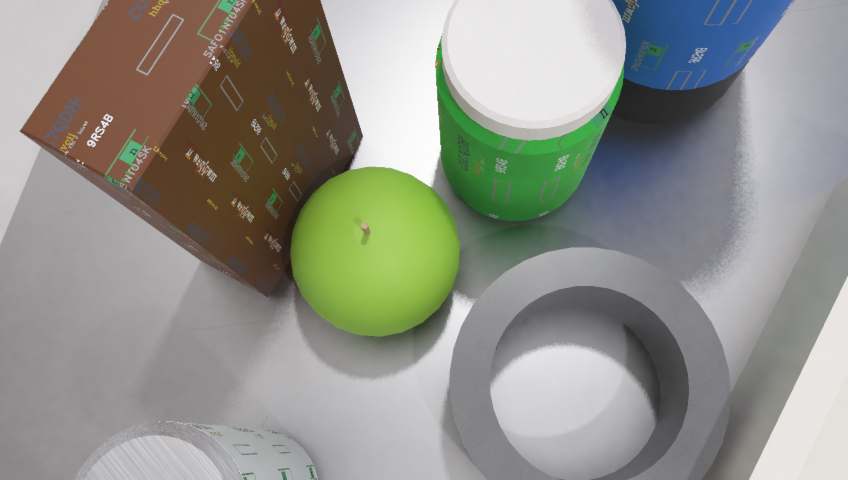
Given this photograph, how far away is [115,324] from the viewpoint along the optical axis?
389mm

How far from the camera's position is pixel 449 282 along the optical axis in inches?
13.60

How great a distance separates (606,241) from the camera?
1.274 feet

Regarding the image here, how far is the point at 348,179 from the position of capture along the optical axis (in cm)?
34.1

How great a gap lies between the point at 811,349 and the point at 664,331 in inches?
2.19

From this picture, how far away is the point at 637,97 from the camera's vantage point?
0.376 meters

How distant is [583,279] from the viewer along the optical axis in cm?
33.6

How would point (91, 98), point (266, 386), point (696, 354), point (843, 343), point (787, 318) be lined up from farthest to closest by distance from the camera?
point (266, 386)
point (787, 318)
point (696, 354)
point (843, 343)
point (91, 98)

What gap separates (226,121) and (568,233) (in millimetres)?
185

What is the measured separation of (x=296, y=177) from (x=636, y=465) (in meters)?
0.181

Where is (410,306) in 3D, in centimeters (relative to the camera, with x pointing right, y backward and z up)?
(-0.5, -33.4, -2.6)

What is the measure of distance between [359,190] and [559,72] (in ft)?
0.309

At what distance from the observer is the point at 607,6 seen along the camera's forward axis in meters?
0.289

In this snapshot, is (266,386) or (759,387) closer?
(759,387)

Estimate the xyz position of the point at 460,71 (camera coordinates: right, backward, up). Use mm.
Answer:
(12, -285, 57)

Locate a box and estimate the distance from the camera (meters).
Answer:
(206, 122), 0.248 meters

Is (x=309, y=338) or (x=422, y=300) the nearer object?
(x=422, y=300)

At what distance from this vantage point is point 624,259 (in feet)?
1.106
